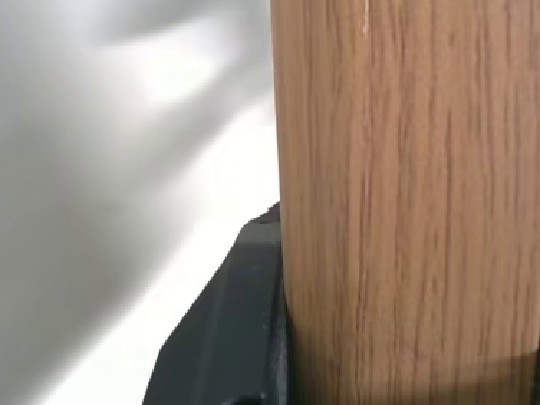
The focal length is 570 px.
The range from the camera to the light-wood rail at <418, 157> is 0.056 m.
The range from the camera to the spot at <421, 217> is 0.057 m.
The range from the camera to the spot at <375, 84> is 0.055 m.
